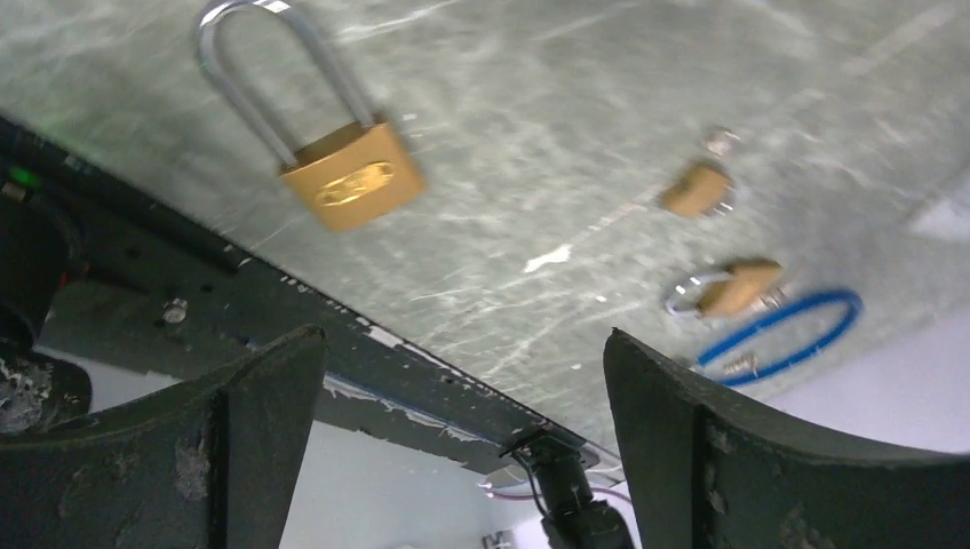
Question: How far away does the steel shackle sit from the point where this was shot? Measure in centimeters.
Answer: 20.5 centimeters

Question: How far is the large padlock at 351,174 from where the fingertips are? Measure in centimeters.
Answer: 12.2 centimeters

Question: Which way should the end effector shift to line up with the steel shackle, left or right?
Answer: left

